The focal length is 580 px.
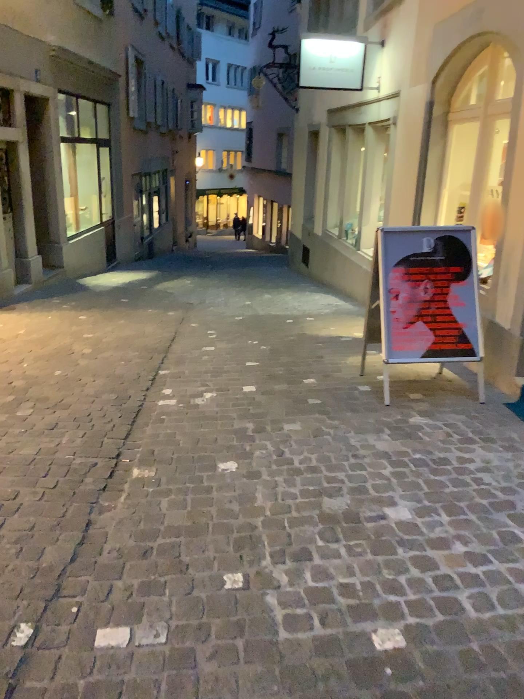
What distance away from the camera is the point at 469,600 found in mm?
1892

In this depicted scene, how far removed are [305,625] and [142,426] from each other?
1.81 m

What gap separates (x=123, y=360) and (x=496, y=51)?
361 cm

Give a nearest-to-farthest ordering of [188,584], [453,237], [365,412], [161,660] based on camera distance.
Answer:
[161,660]
[188,584]
[365,412]
[453,237]

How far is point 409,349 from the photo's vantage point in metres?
3.67

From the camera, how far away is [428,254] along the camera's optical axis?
3.77 metres

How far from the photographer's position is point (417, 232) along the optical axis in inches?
149

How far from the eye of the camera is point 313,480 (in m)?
2.69

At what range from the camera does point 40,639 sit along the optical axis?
5.74 ft

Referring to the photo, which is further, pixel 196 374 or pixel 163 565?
pixel 196 374

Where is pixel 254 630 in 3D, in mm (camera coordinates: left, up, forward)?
(22, -890, 1786)

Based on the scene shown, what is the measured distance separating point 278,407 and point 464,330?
1.45m

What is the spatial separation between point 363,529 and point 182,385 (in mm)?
2089

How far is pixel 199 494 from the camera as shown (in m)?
2.59

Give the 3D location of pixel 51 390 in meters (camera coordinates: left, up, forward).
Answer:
(1.40, -0.32, 3.87)

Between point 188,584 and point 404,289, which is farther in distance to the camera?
point 404,289

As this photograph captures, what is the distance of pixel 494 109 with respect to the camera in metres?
4.29

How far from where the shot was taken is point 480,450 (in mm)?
2967

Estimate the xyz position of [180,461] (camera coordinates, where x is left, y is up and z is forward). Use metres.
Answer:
(0.41, -0.60, 2.92)

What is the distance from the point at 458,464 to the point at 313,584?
1.17 m

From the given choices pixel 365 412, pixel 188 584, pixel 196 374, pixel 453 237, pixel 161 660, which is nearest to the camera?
pixel 161 660

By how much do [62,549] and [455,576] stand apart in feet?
4.72
